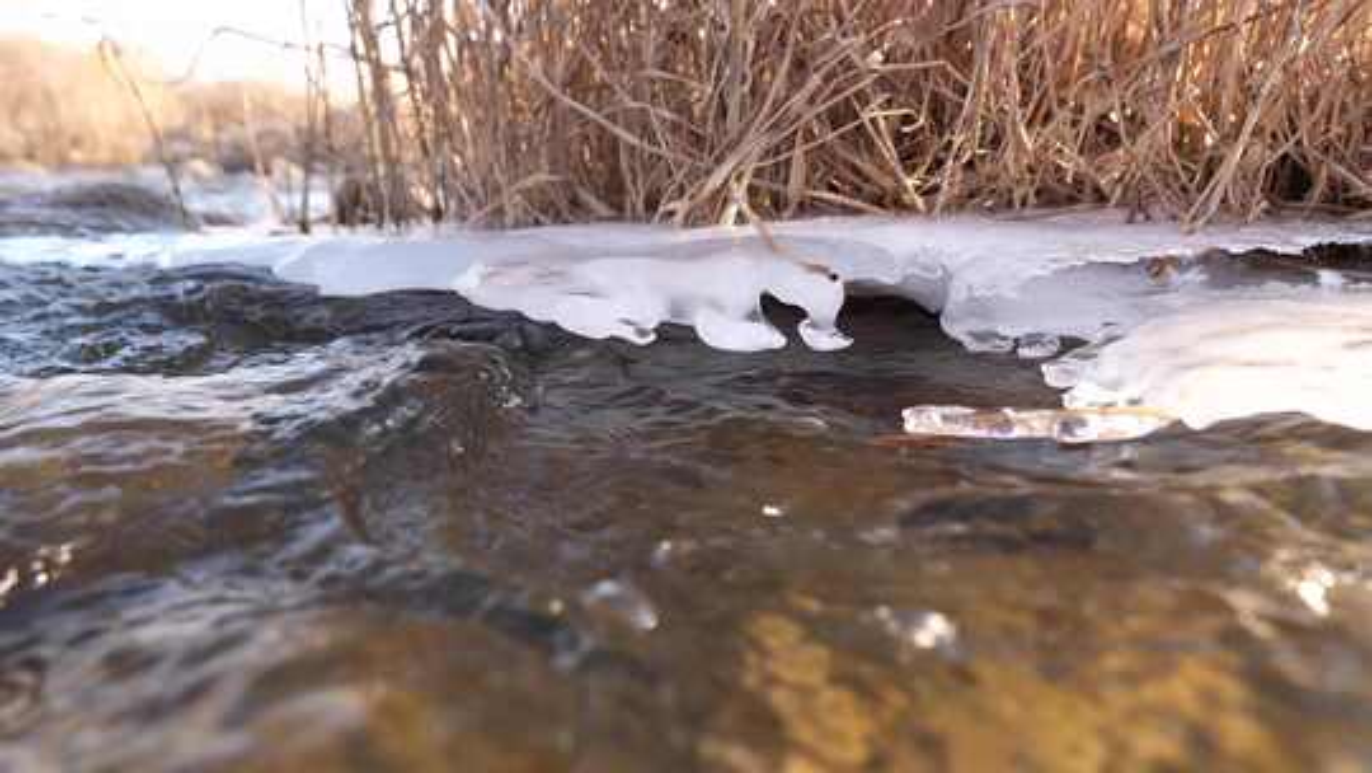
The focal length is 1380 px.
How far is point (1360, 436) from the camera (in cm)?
68.1
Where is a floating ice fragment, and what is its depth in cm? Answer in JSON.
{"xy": [1032, 423], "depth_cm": 72.3}
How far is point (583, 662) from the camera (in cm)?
52.3
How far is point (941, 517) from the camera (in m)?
0.622
